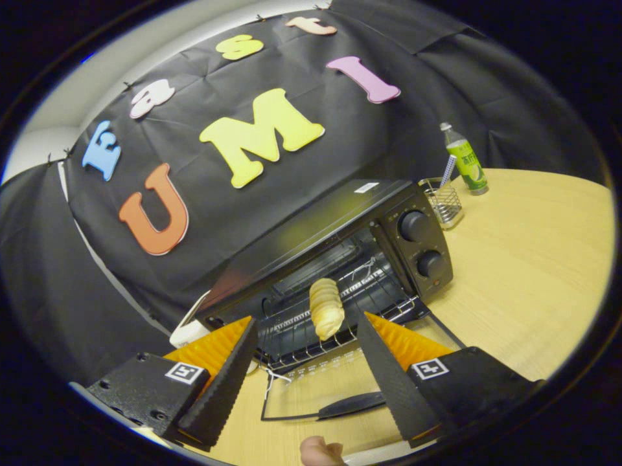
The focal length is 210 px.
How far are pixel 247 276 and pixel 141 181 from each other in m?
0.742

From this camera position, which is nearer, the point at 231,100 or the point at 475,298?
the point at 475,298

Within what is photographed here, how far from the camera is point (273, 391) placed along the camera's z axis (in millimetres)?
250

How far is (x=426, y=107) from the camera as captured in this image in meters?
0.588

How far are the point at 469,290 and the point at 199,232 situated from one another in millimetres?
710

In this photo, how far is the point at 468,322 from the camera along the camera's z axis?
0.627ft

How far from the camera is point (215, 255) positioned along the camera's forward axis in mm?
626

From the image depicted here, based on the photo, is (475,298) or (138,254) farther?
(138,254)

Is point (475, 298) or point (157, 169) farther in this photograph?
point (157, 169)

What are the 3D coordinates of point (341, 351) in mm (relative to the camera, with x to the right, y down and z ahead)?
(49, 211, 279)

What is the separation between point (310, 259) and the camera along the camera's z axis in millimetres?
210

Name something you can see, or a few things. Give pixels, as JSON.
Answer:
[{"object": "rack", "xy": [302, 336]}]

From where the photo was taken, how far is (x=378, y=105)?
1.901ft

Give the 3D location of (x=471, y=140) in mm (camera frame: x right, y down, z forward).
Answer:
(669, -452, 609)

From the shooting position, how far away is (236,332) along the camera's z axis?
11.5 centimetres

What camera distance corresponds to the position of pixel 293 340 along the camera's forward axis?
0.288 m

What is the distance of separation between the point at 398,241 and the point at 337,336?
0.534ft

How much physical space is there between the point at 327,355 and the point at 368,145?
0.645m
